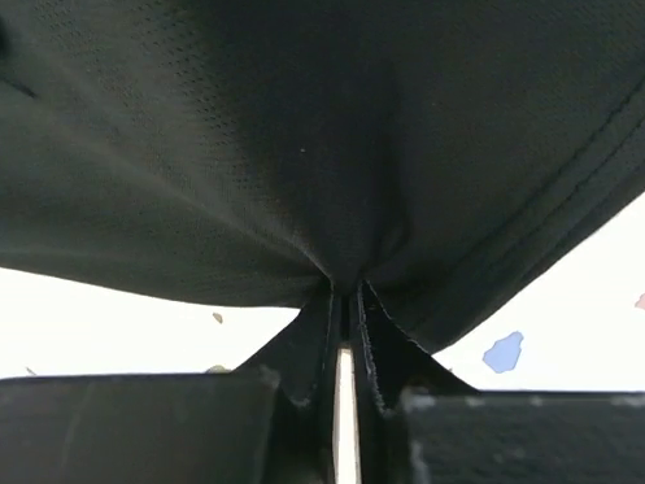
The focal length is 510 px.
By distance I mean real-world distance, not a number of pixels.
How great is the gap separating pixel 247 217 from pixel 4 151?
0.216 ft

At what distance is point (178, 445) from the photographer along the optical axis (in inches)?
1.27

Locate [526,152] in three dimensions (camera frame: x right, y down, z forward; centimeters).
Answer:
(5.0, -2.2, 12.1)

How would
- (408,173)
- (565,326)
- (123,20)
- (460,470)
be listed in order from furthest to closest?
(565,326) → (408,173) → (123,20) → (460,470)

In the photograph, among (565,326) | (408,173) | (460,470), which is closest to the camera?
(460,470)

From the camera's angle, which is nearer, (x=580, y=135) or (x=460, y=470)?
(x=460, y=470)

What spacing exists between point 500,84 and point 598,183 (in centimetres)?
3.6

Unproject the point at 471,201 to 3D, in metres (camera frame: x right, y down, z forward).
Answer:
(0.039, -0.010, 0.131)

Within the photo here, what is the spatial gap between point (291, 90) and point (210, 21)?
0.073 feet

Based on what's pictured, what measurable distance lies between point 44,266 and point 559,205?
0.489ft

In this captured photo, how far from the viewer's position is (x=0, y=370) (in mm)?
201

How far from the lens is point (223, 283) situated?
0.15m

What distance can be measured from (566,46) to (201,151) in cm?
8.6

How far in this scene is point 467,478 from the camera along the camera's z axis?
30mm

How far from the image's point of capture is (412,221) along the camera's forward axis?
0.14 metres

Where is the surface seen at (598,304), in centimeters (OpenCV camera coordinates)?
(8.4, 1.9, 15.1)

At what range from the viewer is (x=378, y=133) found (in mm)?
123

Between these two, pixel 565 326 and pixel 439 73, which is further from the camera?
pixel 565 326

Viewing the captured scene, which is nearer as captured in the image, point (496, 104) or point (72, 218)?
point (496, 104)

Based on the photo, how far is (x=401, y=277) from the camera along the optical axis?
0.14 meters

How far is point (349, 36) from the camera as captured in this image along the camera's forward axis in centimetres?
11.0

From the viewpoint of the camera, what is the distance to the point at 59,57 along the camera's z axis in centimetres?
11.9

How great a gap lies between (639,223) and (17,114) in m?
0.17
